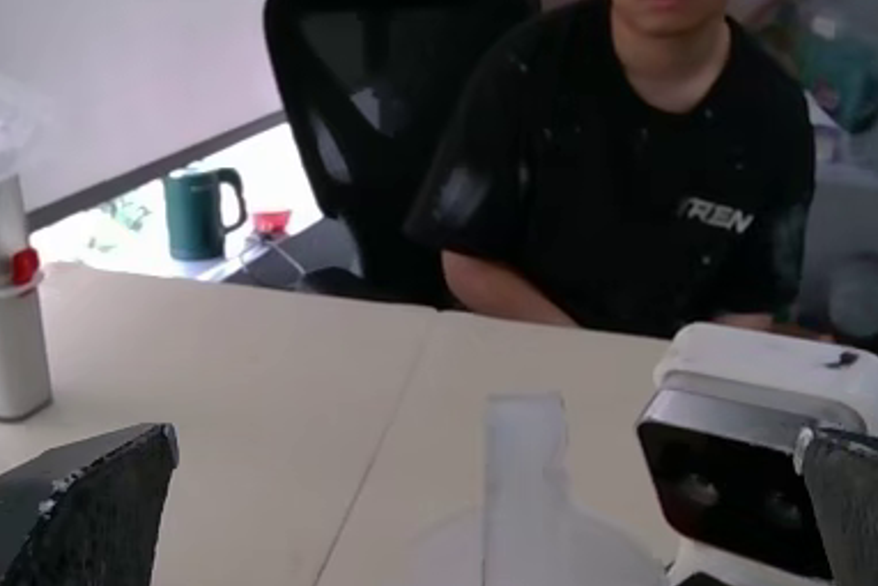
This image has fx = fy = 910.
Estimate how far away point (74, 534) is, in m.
0.076
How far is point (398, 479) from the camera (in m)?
0.573
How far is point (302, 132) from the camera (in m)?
1.266
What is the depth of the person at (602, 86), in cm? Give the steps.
Real size ≈ 38.9 cm
Edge pixels: (467, 86), (801, 86)
Size in pixels = 801 - 467 = 334 px
Distance from the camera = focal length * real size / size in pixels = 910 * 38.9 / 334 = 106.0 cm
